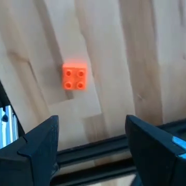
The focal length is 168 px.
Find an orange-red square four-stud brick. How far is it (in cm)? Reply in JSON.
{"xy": [75, 77], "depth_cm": 22.4}
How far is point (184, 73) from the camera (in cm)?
25.4
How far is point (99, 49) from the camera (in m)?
0.232
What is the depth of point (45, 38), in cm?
22.1
